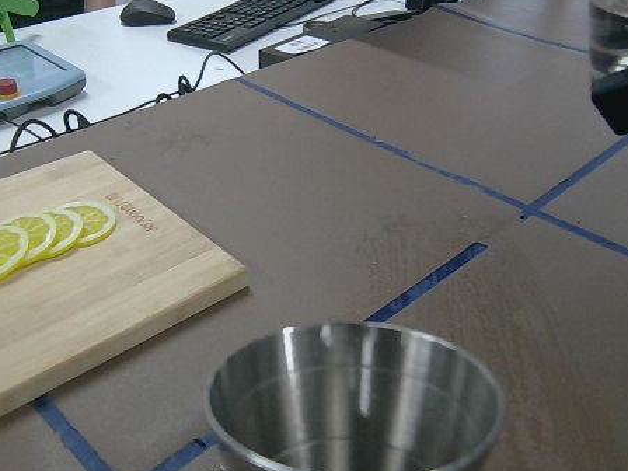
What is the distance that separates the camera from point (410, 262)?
19.44 inches

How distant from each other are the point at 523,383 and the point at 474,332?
0.049 m

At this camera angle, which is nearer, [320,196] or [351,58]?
[320,196]

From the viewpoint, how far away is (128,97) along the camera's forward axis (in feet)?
3.232

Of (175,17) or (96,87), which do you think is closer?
(96,87)

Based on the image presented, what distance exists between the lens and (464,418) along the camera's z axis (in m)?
0.125

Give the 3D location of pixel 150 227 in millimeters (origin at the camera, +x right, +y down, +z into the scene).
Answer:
(-125, -6, 494)

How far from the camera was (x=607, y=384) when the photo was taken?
39.8 cm

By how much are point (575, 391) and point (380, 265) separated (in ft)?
0.527

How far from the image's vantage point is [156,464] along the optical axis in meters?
0.344

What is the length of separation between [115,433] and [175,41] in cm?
96.6

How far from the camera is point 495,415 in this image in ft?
0.361

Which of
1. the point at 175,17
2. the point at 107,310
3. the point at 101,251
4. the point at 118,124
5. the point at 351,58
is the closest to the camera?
the point at 107,310

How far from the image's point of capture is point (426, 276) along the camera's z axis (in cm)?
48.1

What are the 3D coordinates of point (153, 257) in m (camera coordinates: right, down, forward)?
(-0.115, 0.016, 0.465)

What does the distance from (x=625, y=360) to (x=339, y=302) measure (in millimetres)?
185

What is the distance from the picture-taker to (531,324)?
0.441 metres

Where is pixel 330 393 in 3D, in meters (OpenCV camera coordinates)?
(0.003, 0.034, 0.141)

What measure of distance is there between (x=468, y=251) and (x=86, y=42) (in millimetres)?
935

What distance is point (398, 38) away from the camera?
91.4cm

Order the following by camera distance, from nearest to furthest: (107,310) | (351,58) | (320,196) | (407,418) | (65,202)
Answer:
(407,418)
(107,310)
(65,202)
(320,196)
(351,58)

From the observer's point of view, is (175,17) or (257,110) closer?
(257,110)

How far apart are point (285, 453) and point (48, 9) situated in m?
1.629
